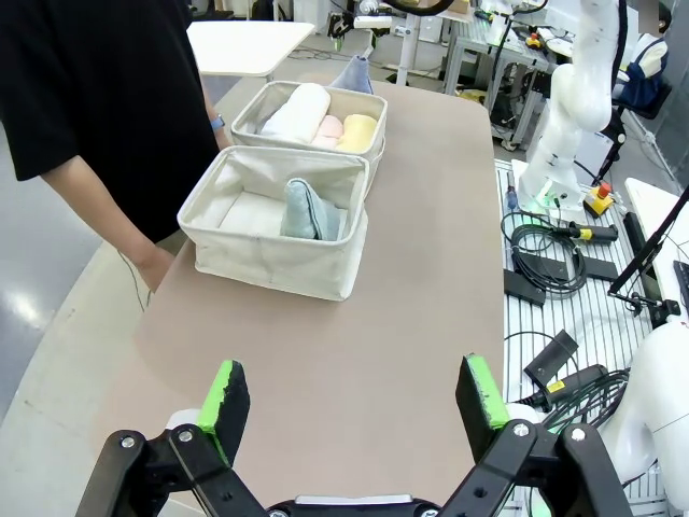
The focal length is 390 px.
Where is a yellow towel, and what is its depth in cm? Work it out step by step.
Location: (359, 133)
Endpoints: (343, 130), (373, 137)
Span in pixels = √((373 - 343)² + (137 - 130)²) = 31 px
True span ≈ 6.5 cm
Depth = focal length · true span / span in pixels = 390 · 6.5 / 31 = 81.8 cm
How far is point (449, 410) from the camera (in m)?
0.529
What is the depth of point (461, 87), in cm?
268.3
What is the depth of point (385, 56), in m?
3.503
